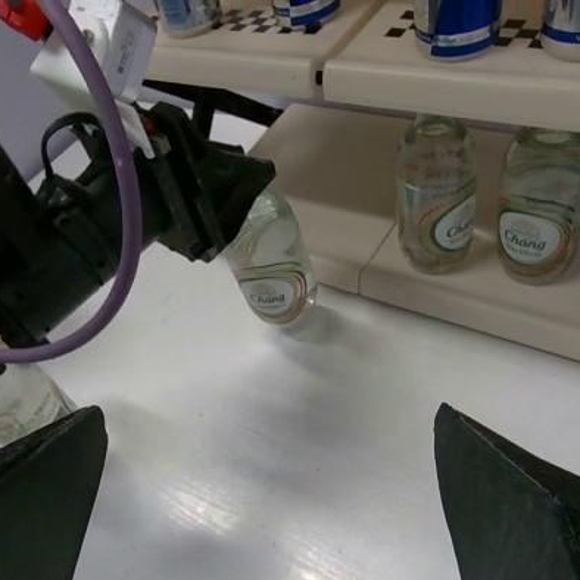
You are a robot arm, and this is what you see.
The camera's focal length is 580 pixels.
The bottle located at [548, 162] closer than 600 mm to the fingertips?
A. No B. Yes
B. Yes
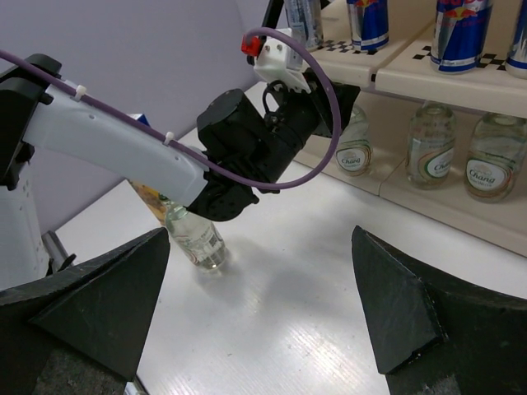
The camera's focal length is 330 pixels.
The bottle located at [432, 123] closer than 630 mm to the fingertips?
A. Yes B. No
A. Yes
